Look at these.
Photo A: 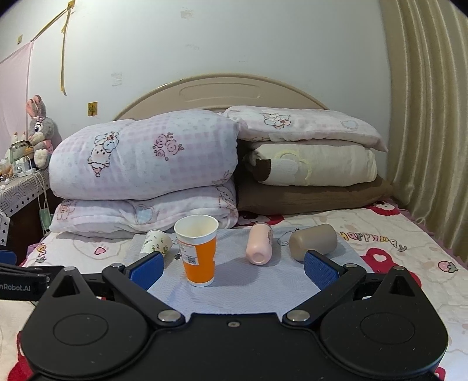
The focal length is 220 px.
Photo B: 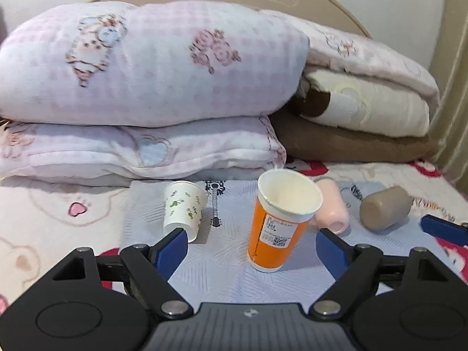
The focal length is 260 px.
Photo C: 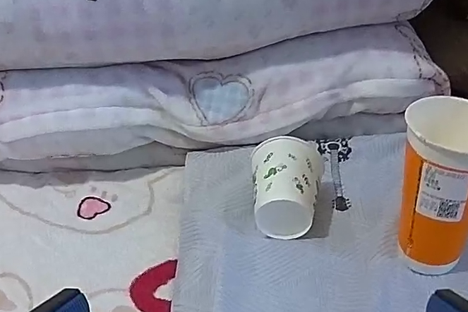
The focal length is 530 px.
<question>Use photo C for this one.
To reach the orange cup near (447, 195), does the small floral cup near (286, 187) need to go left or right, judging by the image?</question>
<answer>Right.</answer>
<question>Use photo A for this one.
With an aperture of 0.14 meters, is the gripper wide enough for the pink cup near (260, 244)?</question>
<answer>Yes.</answer>
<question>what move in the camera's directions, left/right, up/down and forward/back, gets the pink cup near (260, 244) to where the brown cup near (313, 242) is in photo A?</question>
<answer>0.125 meters right, then 0.004 meters up, then 0.017 meters back.</answer>
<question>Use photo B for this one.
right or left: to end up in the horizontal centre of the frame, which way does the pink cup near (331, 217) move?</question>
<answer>Left.</answer>
